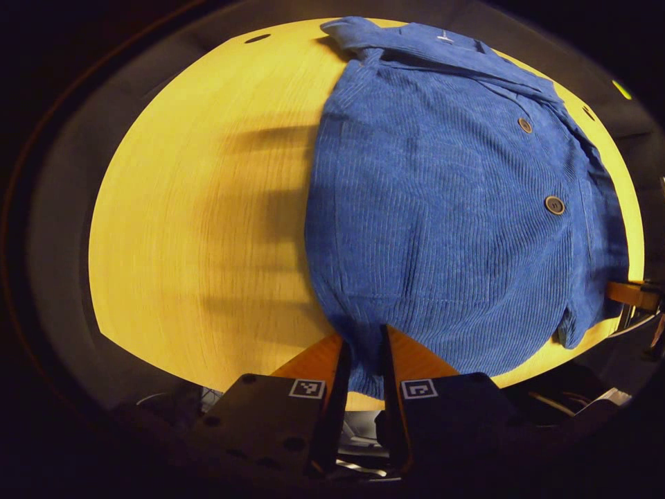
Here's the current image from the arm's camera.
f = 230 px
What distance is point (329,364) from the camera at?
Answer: ~9.6 cm
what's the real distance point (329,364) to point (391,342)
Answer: ~3.9 cm
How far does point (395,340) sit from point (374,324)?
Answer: ~2.3 cm
